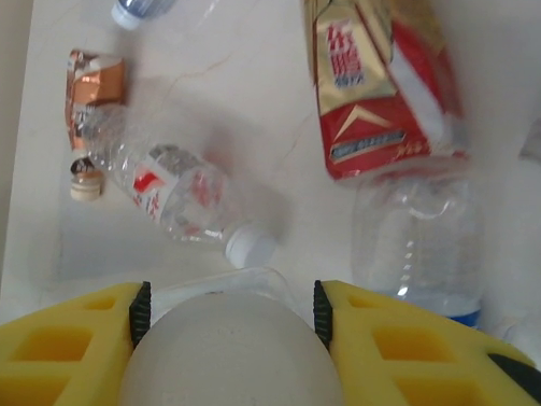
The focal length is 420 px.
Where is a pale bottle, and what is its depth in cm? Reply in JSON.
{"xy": [227, 361], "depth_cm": 6.9}
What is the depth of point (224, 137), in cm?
36.3
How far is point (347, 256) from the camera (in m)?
0.275
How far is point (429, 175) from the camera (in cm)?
21.3
